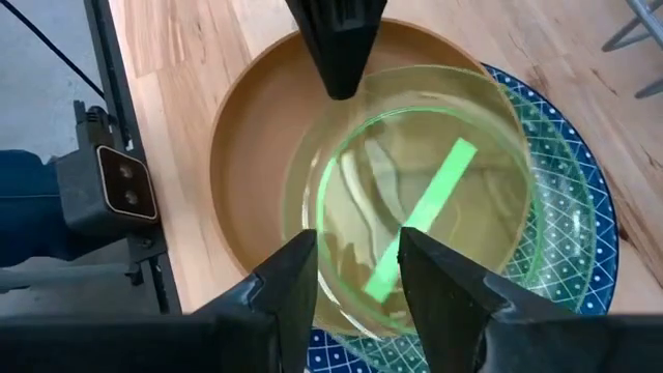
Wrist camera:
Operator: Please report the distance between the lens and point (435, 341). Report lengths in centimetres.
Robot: 8.0 cm.
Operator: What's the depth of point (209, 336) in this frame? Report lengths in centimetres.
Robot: 3.3 cm.
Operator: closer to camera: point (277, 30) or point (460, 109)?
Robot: Point (460, 109).
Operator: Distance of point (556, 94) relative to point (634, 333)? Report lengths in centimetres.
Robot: 24.9 cm.
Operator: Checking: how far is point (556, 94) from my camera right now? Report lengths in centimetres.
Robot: 23.4 cm.
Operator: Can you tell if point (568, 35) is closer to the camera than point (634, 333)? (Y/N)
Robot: N.
